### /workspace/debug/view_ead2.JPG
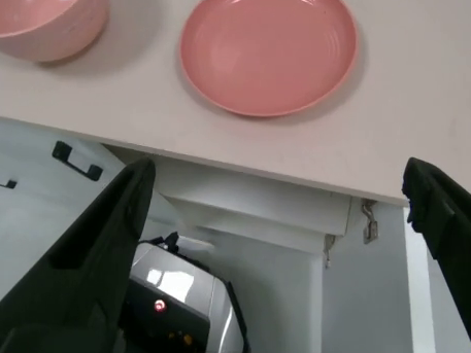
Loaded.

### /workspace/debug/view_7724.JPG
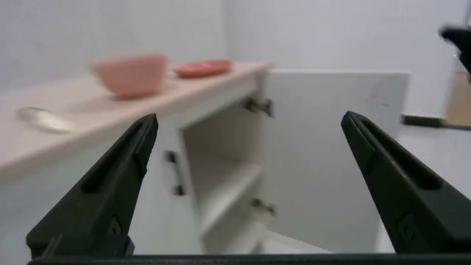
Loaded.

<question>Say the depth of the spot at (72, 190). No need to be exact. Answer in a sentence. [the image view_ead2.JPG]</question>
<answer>Its depth is about 812 mm.</answer>
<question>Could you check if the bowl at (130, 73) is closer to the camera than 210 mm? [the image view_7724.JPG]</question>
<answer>No</answer>
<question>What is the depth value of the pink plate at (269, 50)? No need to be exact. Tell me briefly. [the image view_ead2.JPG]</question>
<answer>About 344 mm.</answer>
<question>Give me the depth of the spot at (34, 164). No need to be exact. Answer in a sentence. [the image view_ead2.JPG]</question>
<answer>I'd say 586 mm.</answer>
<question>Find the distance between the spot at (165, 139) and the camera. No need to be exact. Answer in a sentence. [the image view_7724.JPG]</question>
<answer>It's 485 mm away.</answer>
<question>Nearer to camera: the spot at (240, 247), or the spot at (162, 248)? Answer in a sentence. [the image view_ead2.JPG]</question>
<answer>The nearer one is the spot at (162, 248).</answer>
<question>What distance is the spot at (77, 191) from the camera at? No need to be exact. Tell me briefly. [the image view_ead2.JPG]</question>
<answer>Roughly 780 mm.</answer>
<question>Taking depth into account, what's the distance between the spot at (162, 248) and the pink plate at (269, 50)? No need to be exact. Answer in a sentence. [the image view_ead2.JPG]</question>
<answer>That's roughly 646 mm.</answer>
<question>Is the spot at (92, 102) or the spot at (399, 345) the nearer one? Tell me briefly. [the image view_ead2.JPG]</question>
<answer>the spot at (399, 345)</answer>
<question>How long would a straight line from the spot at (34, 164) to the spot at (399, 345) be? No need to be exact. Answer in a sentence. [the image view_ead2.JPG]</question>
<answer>They're about 592 mm apart.</answer>
